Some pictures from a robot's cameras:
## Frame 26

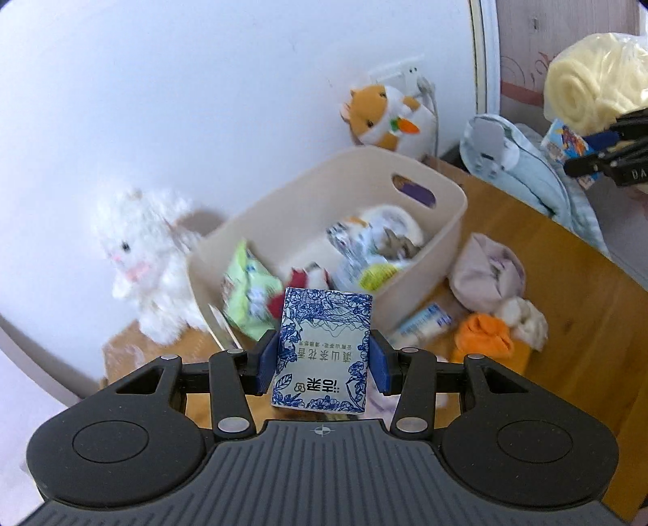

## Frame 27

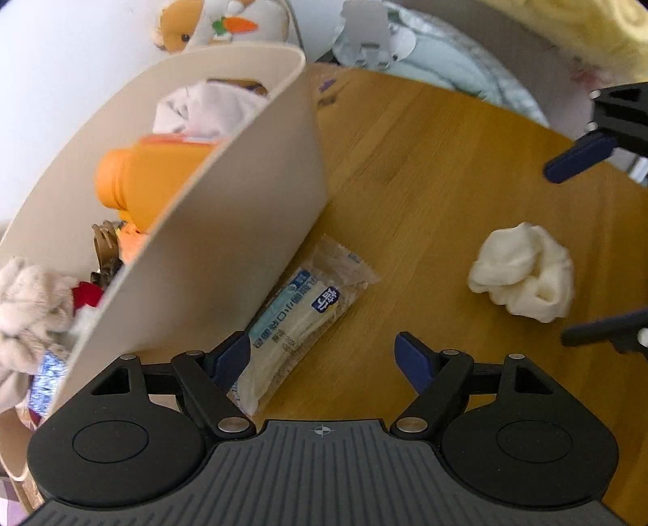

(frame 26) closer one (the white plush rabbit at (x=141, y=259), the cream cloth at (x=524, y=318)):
the cream cloth
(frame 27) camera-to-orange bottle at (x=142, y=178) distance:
129 mm
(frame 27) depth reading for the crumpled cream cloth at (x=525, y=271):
131 mm
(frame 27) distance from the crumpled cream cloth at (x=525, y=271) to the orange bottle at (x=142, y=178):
202 mm
